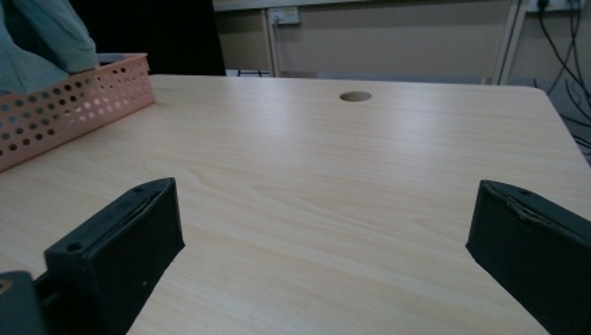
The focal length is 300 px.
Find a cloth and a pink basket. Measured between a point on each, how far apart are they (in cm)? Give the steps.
Cloth: at (48, 49), depth ~ 44.0 cm
Pink basket: at (46, 117), depth ~ 42.3 cm
Gap across the image ~ 10.4 cm
Depth gap = 44.0 - 42.3 = 1.7 cm
Straight-line distance = sqrt(gap across the image**2 + depth gap**2) = sqrt(10.4**2 + 1.7**2) = 10.5 cm
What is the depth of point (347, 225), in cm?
24.7
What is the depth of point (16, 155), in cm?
39.6
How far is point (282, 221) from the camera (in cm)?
25.8
